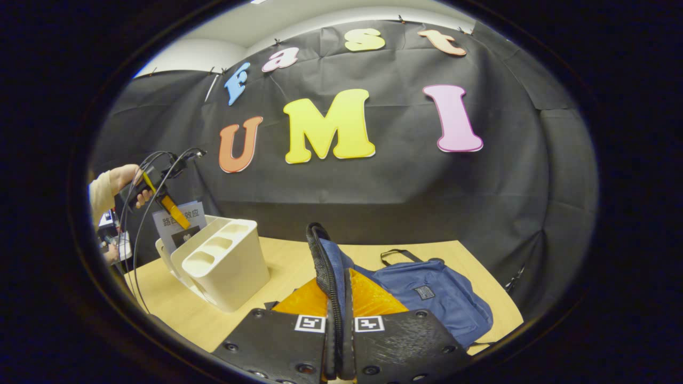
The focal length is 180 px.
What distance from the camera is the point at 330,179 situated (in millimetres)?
641

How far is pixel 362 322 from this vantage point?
6.1 centimetres

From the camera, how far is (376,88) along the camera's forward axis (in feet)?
1.69

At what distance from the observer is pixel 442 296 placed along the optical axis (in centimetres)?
27.2

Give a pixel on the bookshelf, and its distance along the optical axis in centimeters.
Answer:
[229,261], 29.8 centimeters

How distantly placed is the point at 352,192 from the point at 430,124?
0.41m

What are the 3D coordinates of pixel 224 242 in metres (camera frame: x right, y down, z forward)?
(-0.287, 0.097, 0.366)

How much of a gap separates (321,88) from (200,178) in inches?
35.11

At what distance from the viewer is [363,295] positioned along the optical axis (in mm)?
97

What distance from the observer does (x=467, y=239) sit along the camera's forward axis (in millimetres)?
568

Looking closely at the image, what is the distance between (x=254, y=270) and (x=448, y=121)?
0.80m

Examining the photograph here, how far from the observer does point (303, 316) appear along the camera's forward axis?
6.7 centimetres

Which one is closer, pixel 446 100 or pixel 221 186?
pixel 446 100

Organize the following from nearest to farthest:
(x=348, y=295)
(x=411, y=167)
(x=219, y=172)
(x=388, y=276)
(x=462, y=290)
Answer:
(x=348, y=295) → (x=462, y=290) → (x=388, y=276) → (x=411, y=167) → (x=219, y=172)

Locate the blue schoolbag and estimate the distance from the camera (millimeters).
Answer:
(427, 298), 279 millimeters

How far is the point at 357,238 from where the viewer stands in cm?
68.6

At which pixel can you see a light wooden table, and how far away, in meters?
(288, 256), 0.613 meters

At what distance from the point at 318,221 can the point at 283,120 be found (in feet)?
1.68

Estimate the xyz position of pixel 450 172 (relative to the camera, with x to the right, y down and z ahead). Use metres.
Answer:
(0.388, -0.142, 0.516)

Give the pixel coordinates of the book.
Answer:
[166, 222]

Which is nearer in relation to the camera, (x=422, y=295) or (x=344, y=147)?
(x=422, y=295)
